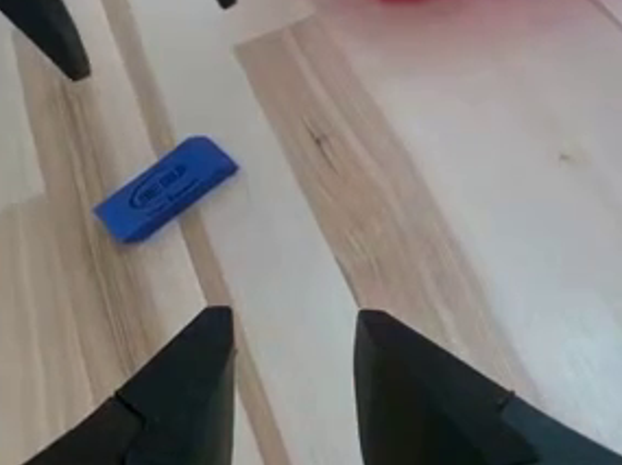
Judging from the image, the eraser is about 5.0 centimeters long.
